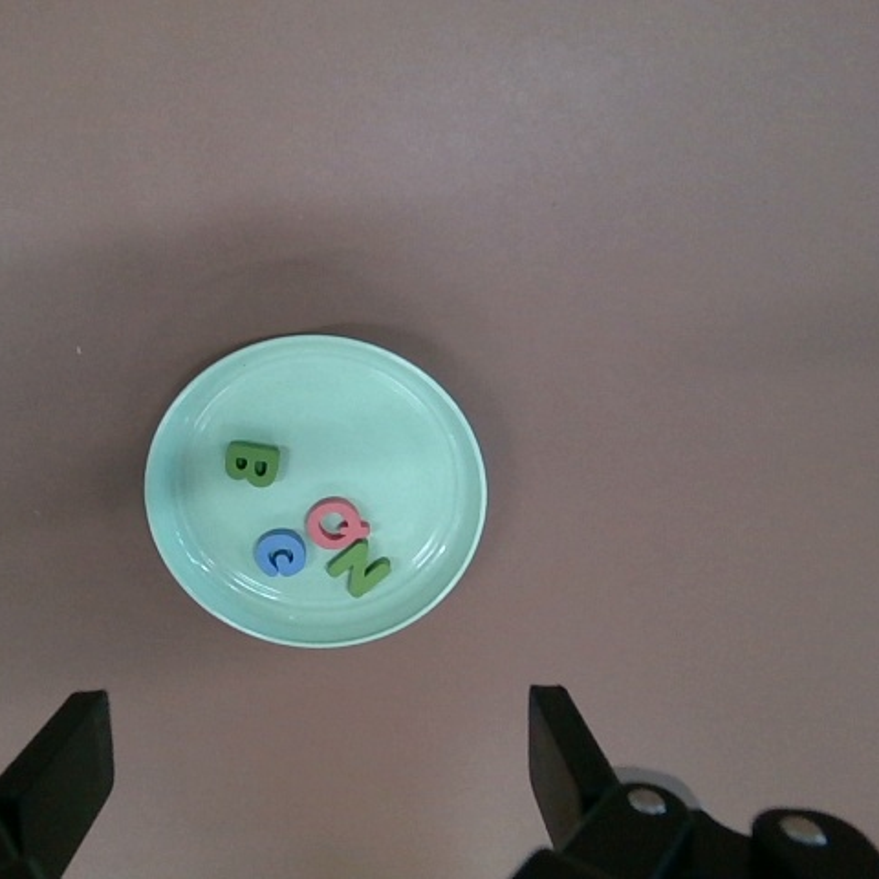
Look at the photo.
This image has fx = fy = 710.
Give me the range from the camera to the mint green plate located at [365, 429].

42.0cm

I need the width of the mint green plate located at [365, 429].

19.8cm

